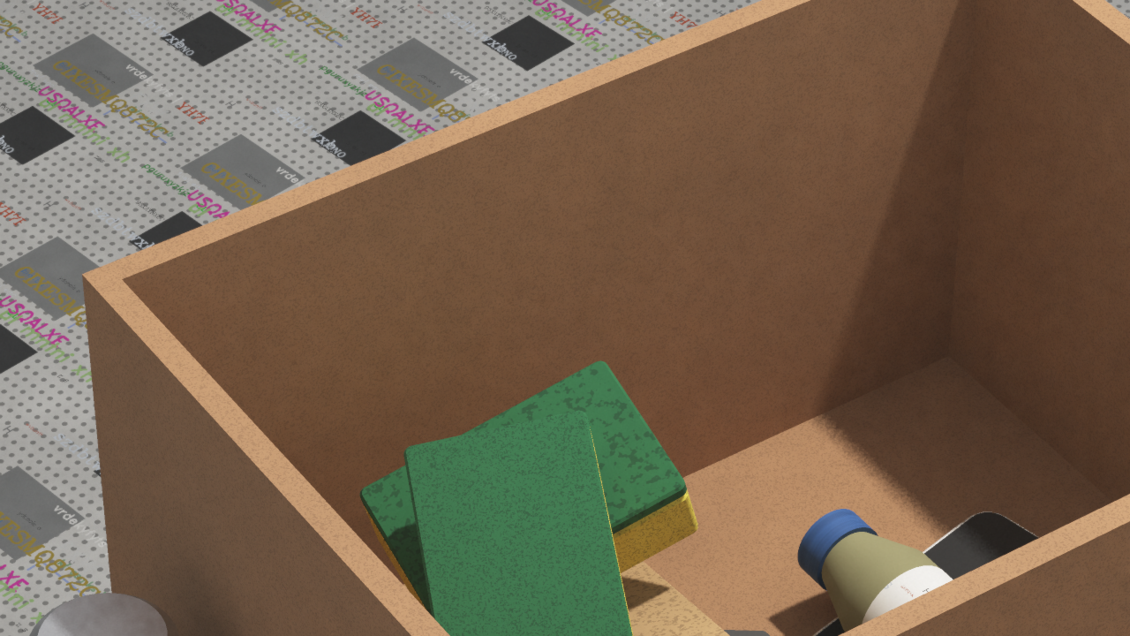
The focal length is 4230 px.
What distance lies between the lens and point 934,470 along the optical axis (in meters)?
1.72

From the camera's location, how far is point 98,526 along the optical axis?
2.67 meters

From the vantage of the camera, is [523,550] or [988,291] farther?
[988,291]

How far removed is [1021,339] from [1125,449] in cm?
6.8

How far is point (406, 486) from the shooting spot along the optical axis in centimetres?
151.9

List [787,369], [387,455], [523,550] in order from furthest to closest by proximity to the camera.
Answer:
[787,369]
[387,455]
[523,550]

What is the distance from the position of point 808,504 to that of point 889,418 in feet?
0.21

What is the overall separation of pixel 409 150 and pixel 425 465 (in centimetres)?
12.4

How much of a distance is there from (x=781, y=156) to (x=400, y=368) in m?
0.18

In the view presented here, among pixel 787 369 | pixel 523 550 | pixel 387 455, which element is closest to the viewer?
pixel 523 550

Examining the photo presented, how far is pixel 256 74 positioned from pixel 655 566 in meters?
1.40

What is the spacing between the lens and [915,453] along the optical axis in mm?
1728

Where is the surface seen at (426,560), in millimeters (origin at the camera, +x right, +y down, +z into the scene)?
(-47, 83, 1453)

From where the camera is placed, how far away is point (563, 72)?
3.03m

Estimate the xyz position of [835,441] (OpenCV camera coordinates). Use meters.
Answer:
(0.111, 0.050, 1.734)

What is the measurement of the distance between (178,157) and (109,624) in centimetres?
150.8

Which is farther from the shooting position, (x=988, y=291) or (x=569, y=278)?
(x=988, y=291)

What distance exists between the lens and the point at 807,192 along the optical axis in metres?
1.66

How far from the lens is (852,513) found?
1640 mm

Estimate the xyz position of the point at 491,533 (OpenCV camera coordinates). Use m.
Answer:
(-0.025, 0.074, 1.456)

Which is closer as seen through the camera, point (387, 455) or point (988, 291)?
point (387, 455)

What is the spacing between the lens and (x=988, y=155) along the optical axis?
5.546 ft

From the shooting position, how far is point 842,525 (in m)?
1.63
